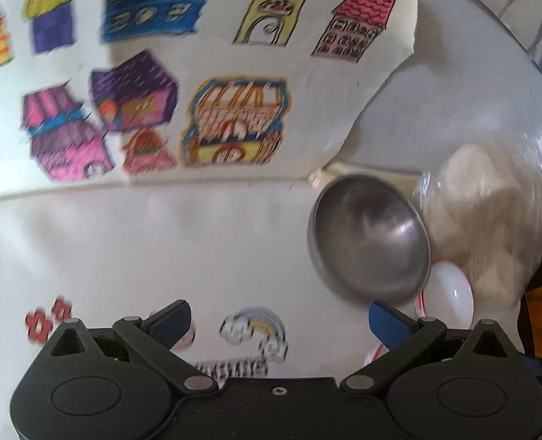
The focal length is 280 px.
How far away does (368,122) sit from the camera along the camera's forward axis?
0.230 meters

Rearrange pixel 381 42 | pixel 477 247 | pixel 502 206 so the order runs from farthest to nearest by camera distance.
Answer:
pixel 477 247 → pixel 502 206 → pixel 381 42

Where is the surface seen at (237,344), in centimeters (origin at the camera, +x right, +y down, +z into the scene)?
(-2.7, 9.9, 20.3)

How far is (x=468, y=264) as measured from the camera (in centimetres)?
24.9

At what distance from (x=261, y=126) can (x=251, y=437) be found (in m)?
0.208

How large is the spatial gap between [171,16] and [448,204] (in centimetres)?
25.9

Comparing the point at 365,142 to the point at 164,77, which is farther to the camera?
the point at 365,142

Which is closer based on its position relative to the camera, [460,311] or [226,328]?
[226,328]

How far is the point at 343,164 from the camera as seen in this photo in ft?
0.909

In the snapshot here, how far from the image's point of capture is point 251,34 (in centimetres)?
13.6

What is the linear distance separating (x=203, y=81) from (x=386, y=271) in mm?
211

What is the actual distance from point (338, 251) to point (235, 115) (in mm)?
136

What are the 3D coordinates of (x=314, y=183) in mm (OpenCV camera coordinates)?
(43, -37, 273)

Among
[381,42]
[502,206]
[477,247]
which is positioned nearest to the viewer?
[381,42]

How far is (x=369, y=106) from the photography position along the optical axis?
21.3 cm

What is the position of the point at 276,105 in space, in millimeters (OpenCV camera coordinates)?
(4, -87, 196)

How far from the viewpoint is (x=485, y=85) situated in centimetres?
17.7

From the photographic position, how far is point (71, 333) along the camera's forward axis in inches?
2.66

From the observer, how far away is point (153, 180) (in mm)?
241

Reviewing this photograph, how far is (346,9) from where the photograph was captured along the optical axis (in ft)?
0.404

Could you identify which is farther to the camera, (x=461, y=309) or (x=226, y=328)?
(x=461, y=309)

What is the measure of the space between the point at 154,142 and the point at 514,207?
314mm

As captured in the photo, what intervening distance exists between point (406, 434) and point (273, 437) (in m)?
0.026
